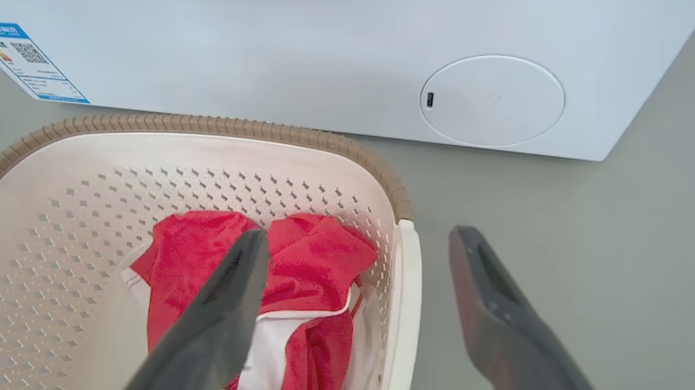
> I'd like the distance from the camera to the spot at pixel (685, 360).
331 mm
> How far back from the lens is the spot at pixel (286, 253)?
303 mm
> Which one is more in the foreground, the spot at pixel (403, 349) or the spot at pixel (583, 348)?
the spot at pixel (403, 349)
> depth of the spot at pixel (420, 386)
341 mm
> Give me the range from the camera to the spot at pixel (289, 77).
395 mm
